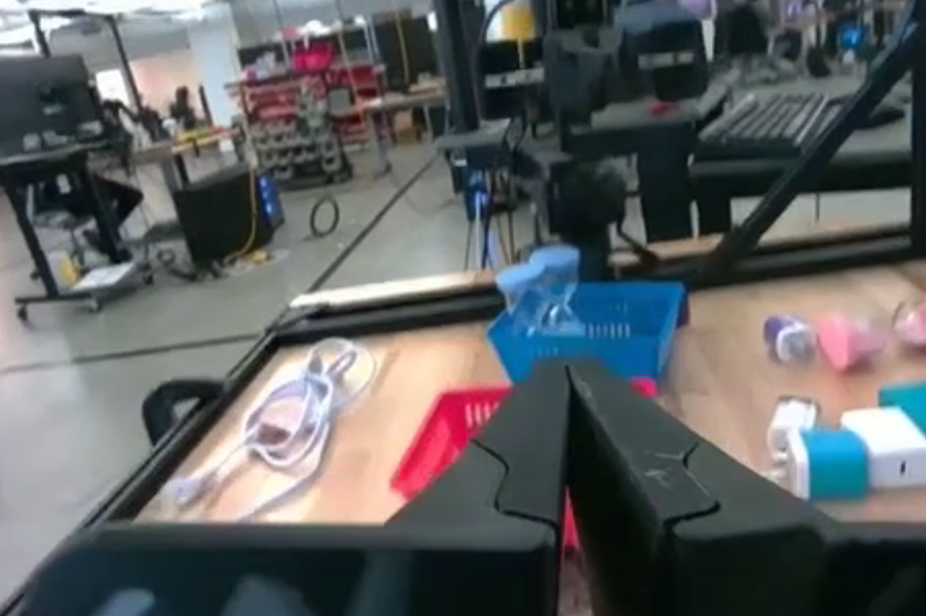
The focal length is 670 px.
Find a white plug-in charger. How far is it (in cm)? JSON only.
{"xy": [902, 452], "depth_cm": 37.7}
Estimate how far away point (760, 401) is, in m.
0.49
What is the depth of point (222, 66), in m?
4.83
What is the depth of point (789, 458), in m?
0.40
